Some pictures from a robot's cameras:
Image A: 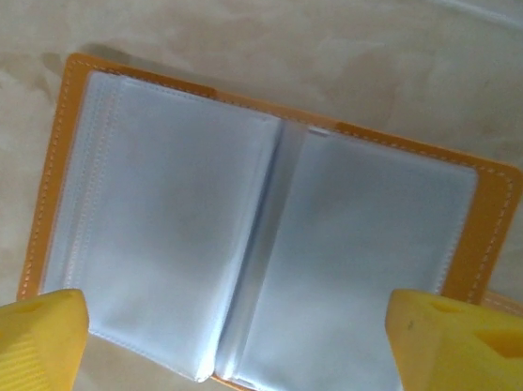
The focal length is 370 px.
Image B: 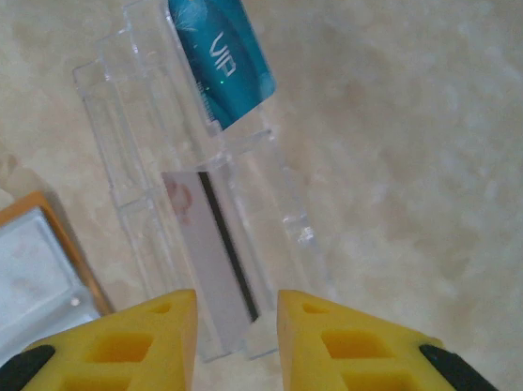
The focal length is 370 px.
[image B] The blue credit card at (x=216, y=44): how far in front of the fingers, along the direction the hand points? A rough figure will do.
0.13 metres
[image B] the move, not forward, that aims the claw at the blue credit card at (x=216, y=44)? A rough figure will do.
Left: 0.01 metres / up: 0.05 metres
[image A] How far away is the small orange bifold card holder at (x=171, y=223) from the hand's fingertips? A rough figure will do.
0.05 metres
